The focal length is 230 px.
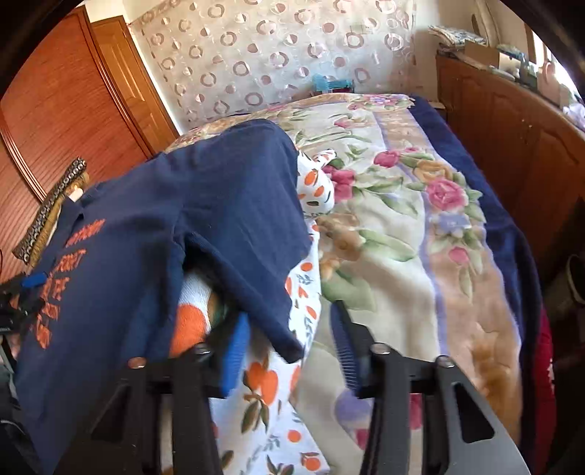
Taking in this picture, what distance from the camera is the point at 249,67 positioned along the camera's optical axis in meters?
1.366

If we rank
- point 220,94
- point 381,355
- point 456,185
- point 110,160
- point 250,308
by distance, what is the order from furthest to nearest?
1. point 220,94
2. point 110,160
3. point 456,185
4. point 250,308
5. point 381,355

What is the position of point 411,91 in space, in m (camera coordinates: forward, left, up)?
(1.250, -0.909, 1.200)

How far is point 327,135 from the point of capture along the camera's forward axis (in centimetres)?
70.2

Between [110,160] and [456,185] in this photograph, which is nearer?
[456,185]

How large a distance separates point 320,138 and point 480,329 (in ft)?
2.275

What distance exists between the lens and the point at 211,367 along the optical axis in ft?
0.224

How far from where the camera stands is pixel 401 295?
1.039 feet

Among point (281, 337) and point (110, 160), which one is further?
point (110, 160)

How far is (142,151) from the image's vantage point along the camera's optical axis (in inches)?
42.25

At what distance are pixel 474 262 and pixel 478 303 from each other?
8.1 centimetres

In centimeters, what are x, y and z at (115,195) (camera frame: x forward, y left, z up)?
(22.7, 23.3, 7.0)

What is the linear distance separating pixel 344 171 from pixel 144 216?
49.2cm

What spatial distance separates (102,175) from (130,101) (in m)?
0.533

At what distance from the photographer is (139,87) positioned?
1303mm

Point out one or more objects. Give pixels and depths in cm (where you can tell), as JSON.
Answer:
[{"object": "wardrobe", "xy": [65, 109]}, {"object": "wooden cabinet", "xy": [512, 145]}, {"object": "floral blanket", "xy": [395, 255], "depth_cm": 36.3}, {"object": "orange-print sheet", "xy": [270, 413]}]

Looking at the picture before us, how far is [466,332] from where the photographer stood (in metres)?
0.251

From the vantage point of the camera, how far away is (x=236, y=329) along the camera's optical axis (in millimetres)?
91
